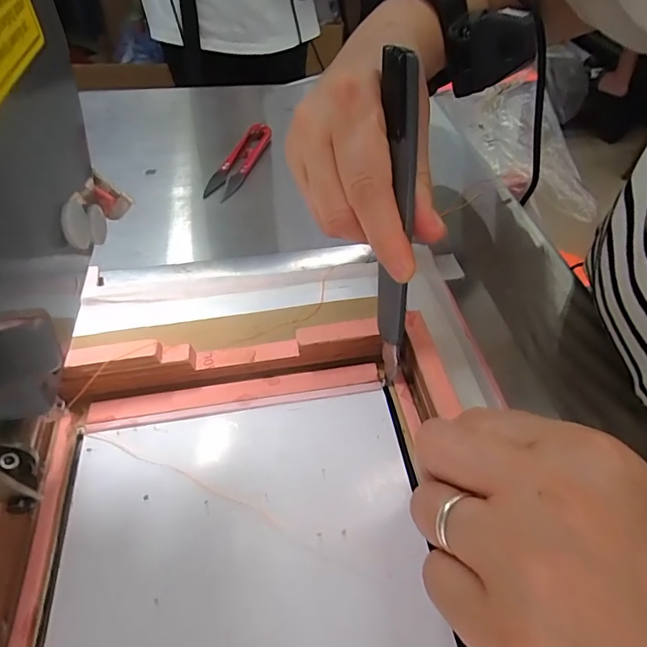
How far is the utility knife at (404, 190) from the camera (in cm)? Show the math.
Edge pixels: (400, 46), (396, 376)
True size across the line of sight ≈ 14.9 cm
Size in pixels = √((400 − 396)² + (376 − 46)²) = 330 px
Focal length ≈ 470 px
Distance from the camera = focal length × true size / size in pixels = 470 × 14.9 / 330 = 21.2 cm
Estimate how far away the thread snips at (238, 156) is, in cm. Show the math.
Edge pixels: (264, 123), (205, 198)
True size across the line of sight ≈ 8.3 cm
Size in pixels = √((264 − 205)² + (198 − 123)²) = 95 px
Distance from the camera = focal length × true size / size in pixels = 470 × 8.3 / 95 = 41.1 cm
